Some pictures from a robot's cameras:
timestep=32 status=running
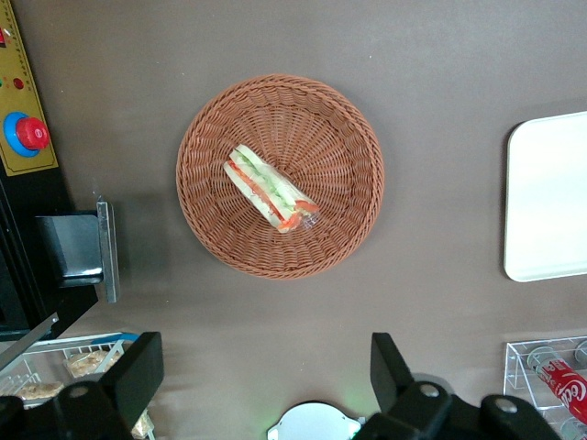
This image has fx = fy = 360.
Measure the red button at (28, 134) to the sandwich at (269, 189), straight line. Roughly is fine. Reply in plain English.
The straight-line distance between the red button at (28, 134) and the sandwich at (269, 189) is 0.32 metres.
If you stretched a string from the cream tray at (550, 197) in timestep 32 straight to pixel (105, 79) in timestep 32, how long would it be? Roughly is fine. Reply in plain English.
The estimated distance from pixel (105, 79) in timestep 32 to the cream tray at (550, 197) in timestep 32 is 0.70 metres.
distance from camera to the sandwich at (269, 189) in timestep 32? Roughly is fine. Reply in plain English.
The distance between the camera and the sandwich at (269, 189) in timestep 32 comes out to 0.46 metres.
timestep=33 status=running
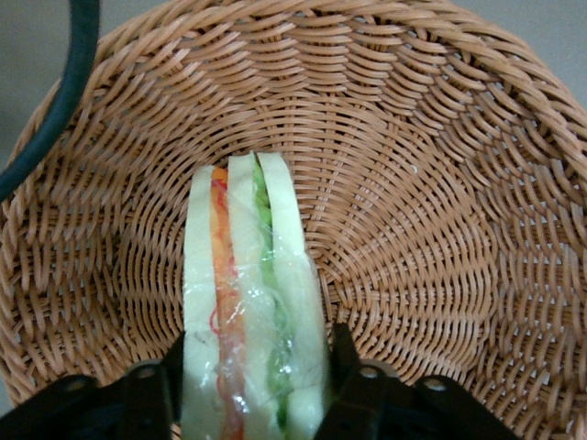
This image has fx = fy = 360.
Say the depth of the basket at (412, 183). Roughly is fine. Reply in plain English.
The z-distance from the camera to the basket at (412, 183) is 0.19 metres.
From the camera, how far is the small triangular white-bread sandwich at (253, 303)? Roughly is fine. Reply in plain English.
In this image, the depth of the small triangular white-bread sandwich at (253, 303) is roughly 0.13 metres.
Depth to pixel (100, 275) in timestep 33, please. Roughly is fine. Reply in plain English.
The photo places pixel (100, 275) in timestep 33 at a depth of 0.20 metres.
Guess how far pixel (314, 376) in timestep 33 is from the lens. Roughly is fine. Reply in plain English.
Pixel (314, 376) in timestep 33 has a depth from the camera of 0.13 metres.
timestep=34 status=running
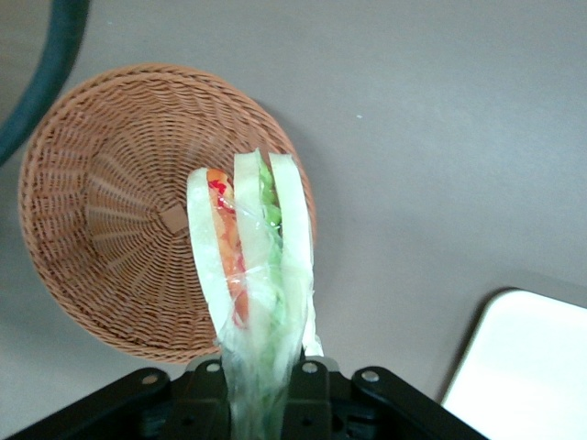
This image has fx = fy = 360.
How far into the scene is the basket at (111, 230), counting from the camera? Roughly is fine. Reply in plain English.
The distance from the camera to the basket at (111, 230) is 0.39 metres.
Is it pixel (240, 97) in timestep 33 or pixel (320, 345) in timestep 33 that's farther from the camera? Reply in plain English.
Of pixel (240, 97) in timestep 33 and pixel (320, 345) in timestep 33, the one with the larger depth is pixel (240, 97) in timestep 33.
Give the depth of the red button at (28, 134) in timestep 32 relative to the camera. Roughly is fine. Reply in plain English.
The distance from the camera to the red button at (28, 134) in timestep 32 is 0.46 metres.
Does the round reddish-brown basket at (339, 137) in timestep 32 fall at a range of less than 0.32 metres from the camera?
No.
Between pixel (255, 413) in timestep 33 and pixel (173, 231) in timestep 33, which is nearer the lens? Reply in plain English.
Pixel (173, 231) in timestep 33 and pixel (255, 413) in timestep 33 differ in depth, and the closer of them is pixel (255, 413) in timestep 33.
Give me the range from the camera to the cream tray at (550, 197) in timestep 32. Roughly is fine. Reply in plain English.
The cream tray at (550, 197) in timestep 32 appears at a camera distance of 0.56 metres.
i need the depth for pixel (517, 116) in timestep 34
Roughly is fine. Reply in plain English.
Looking through the camera, pixel (517, 116) in timestep 34 is about 0.34 metres away.
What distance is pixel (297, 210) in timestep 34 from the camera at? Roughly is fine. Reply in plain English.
The depth at pixel (297, 210) in timestep 34 is 0.15 metres.
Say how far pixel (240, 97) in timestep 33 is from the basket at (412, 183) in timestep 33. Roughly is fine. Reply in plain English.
The straight-line distance between pixel (240, 97) in timestep 33 and the basket at (412, 183) in timestep 33 is 0.10 metres.
